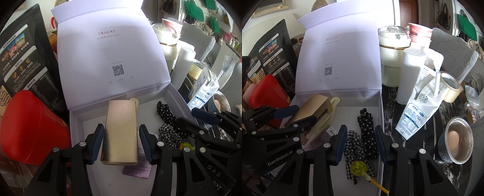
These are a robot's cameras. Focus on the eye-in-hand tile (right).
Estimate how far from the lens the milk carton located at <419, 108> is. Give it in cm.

around 9.9 cm

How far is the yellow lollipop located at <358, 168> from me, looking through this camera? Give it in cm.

around 11.1 cm

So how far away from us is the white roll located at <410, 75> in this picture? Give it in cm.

around 14.9 cm

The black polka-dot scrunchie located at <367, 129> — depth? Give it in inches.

around 6.5 in

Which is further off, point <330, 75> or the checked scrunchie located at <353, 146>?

point <330, 75>

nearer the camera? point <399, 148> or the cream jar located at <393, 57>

point <399, 148>

